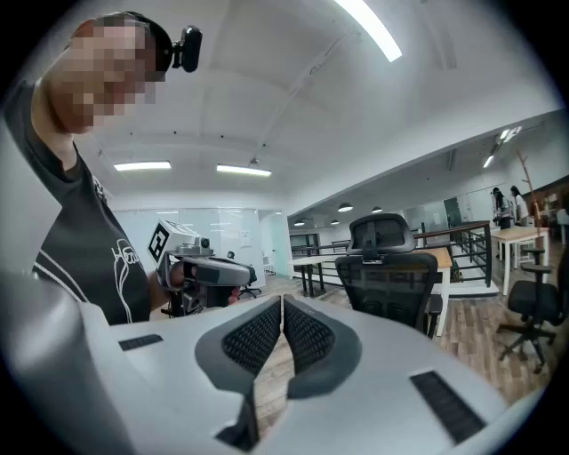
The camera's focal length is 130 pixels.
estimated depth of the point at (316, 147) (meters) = 3.29
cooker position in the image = No cooker in this image
